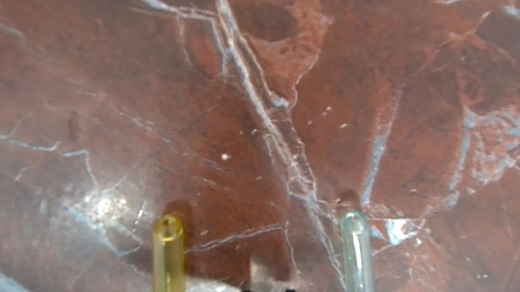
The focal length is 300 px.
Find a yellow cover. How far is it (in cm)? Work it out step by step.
Pixel: (170, 291)
Edge pixels: (152, 291), (185, 290)
Size in the image = √((185 - 152)² + (291 - 290)²) = 33 px
True size ≈ 1.0 cm
Depth = focal length × true size / size in the image = 300 × 1.0 / 33 = 9.1 cm
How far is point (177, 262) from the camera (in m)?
0.090
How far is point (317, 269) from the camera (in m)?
0.104
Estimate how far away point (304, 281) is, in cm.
10.5
